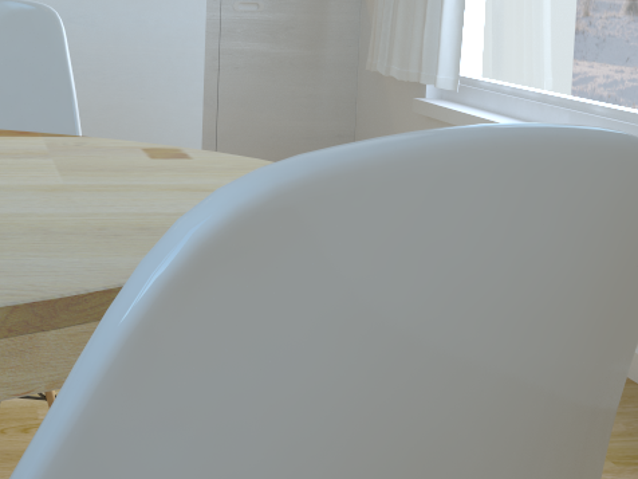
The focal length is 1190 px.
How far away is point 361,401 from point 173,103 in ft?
8.65

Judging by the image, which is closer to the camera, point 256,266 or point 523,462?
point 256,266

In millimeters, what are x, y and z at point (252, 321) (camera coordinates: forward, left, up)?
(365, 20, -24)

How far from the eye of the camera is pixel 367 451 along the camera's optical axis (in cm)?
42

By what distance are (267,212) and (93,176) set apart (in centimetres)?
97

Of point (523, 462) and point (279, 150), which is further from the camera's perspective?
point (279, 150)

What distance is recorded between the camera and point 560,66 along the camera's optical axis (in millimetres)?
3546

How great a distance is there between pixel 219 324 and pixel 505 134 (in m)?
0.12

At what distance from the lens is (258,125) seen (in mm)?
4920

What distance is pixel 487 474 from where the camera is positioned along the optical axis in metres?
0.47

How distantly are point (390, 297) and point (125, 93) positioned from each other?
8.61ft

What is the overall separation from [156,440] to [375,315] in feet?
0.27

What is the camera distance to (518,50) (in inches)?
150

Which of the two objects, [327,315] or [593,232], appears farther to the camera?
[593,232]

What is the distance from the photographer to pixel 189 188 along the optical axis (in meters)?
1.25

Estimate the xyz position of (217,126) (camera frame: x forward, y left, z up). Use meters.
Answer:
(4.87, 0.42, 0.46)

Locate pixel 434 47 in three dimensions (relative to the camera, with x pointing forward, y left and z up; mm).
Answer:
(3966, -387, 637)

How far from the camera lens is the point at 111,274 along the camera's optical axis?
0.88 meters

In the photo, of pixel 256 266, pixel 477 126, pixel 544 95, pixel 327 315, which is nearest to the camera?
pixel 256 266

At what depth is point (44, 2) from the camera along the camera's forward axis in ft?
9.30

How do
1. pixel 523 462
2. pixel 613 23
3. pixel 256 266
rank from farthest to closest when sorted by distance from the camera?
pixel 613 23 → pixel 523 462 → pixel 256 266

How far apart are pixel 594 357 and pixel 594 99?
298 centimetres

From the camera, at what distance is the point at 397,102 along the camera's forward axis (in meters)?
4.57
